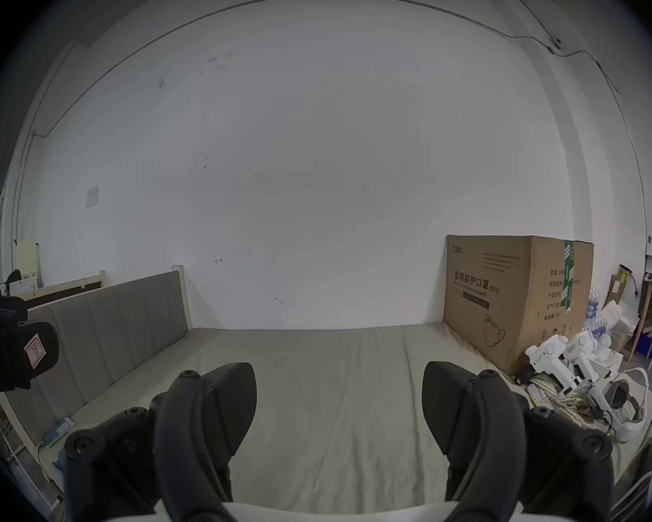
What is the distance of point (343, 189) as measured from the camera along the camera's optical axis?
108.2 centimetres

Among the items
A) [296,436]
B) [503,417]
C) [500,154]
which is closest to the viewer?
[503,417]

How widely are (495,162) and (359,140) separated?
86.1 cm

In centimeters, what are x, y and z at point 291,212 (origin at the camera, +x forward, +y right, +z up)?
(110.3, -18.0, 25.1)

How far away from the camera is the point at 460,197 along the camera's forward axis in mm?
1049

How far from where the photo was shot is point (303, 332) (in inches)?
43.50

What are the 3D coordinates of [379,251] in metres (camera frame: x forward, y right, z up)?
(1.103, 0.274, 0.052)

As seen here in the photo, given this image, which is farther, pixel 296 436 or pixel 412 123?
pixel 412 123

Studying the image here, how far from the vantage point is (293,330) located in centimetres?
113.6

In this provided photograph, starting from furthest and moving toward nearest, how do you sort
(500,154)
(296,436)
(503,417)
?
1. (500,154)
2. (296,436)
3. (503,417)

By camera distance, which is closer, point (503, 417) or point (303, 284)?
point (503, 417)

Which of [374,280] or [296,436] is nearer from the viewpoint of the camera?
[296,436]

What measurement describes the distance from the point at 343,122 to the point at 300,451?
137.4 centimetres

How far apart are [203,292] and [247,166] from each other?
0.751 metres

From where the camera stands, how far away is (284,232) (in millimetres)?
1114

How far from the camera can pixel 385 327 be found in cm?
111.1

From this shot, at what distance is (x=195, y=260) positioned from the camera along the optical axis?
3.746ft

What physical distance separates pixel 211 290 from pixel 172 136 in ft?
3.491

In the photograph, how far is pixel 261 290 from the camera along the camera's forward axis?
45.04 inches

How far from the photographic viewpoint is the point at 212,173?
43.19 inches

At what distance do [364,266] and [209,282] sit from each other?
0.871m

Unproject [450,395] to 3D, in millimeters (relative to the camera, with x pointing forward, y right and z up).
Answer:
(70, 51, -56)

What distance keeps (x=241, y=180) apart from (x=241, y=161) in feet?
0.381
